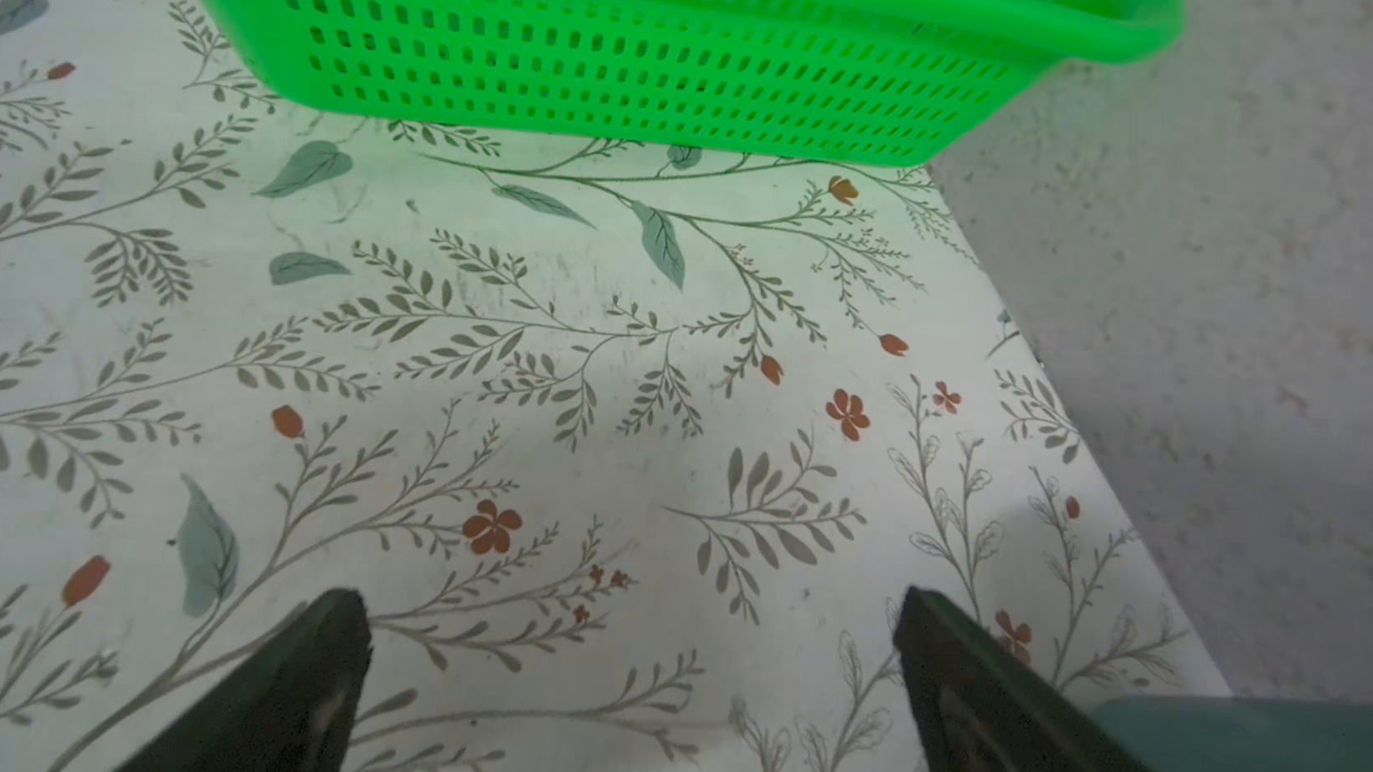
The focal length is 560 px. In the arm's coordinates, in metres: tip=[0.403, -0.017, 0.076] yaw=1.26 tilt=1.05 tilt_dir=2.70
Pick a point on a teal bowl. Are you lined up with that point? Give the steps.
Teal bowl: at (1258, 752)
Where the gripper would land if it went straight down: (579, 647)
Error right in the image ≈ 0.144 m
Error up in the image ≈ -0.021 m
Image right, in the arm's axes = (cos(yaw), sin(yaw)) = (cos(1.26), sin(1.26)) = (0.306, 0.952)
Image up, in the arm's axes = (-sin(yaw), cos(yaw)) = (-0.952, 0.306)
Move = error right × image right + error up × image up = 0.144 × (0.306, 0.952) + (-0.021) × (-0.952, 0.306) = (0.064, 0.131) m
Goal = tip + move = (0.403, -0.017) + (0.064, 0.131) = (0.467, 0.114) m
Distance to move = √(0.064² + 0.131²) = 0.146 m
Lined up (within 0.02 m)? 0.146 ≥ 0.02, so no
